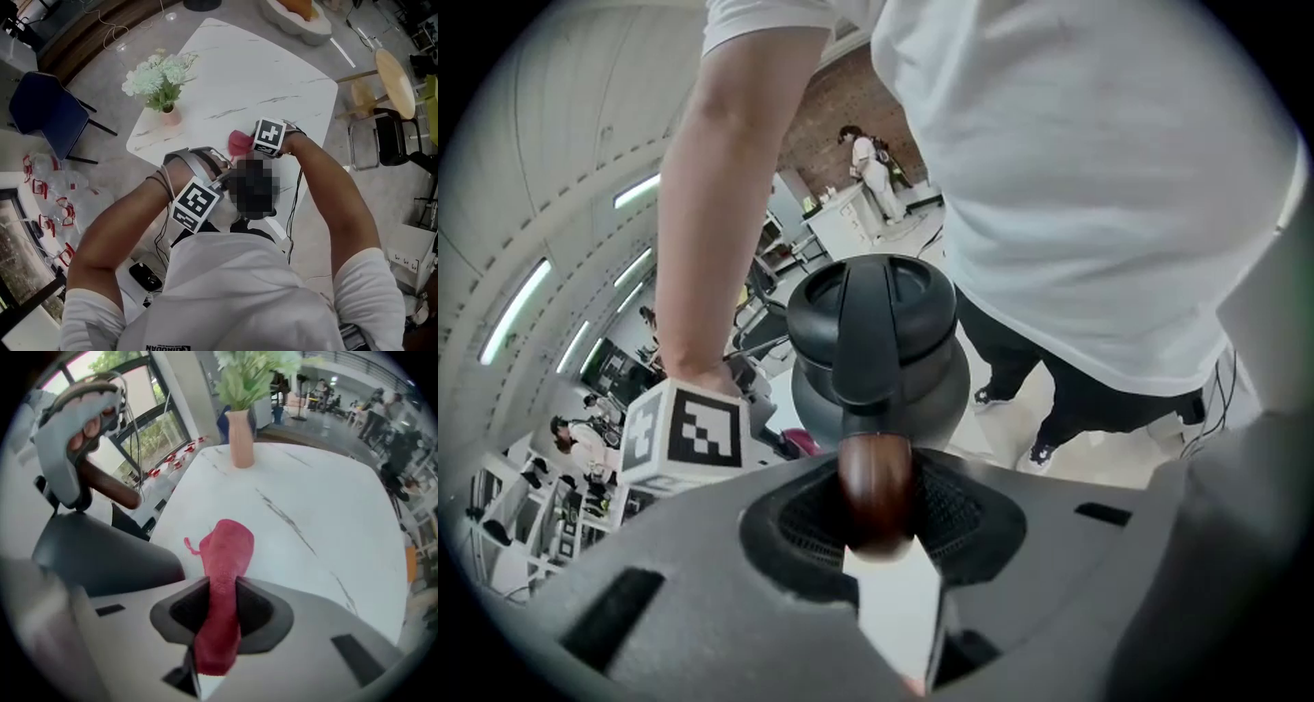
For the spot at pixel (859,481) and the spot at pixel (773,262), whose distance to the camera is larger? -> spot at pixel (773,262)
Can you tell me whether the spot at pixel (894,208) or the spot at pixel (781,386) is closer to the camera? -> spot at pixel (781,386)
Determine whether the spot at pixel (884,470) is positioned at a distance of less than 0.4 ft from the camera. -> Yes.
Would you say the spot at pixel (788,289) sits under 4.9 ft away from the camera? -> No.
